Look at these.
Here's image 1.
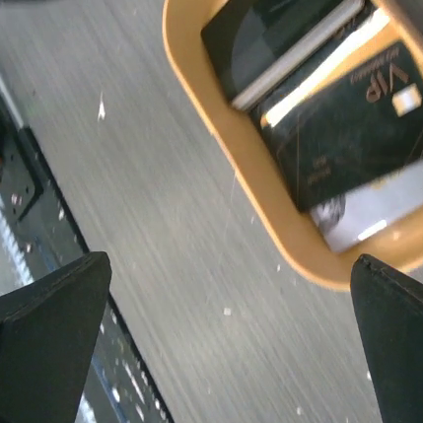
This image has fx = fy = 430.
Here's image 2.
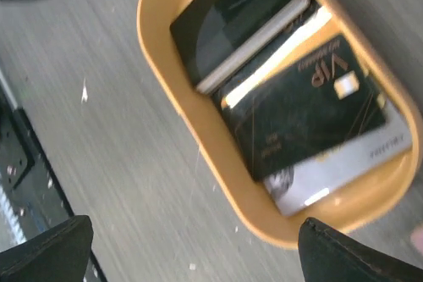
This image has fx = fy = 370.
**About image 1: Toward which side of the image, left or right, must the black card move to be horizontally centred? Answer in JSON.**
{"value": "left"}

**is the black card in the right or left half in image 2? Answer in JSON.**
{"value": "right"}

